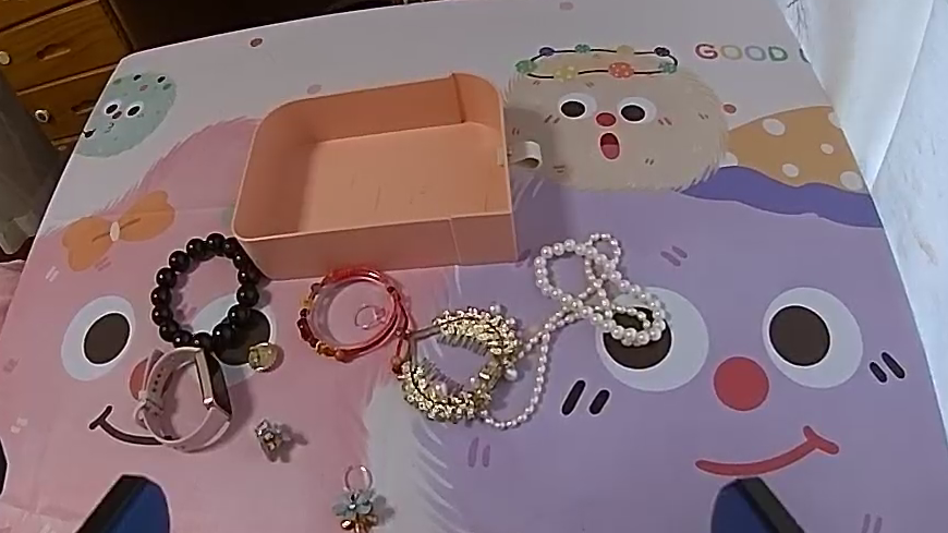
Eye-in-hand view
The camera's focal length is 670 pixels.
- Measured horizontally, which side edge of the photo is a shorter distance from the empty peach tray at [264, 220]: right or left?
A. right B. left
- B
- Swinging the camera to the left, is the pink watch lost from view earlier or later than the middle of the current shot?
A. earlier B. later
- B
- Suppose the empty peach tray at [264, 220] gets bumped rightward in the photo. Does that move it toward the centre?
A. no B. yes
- B
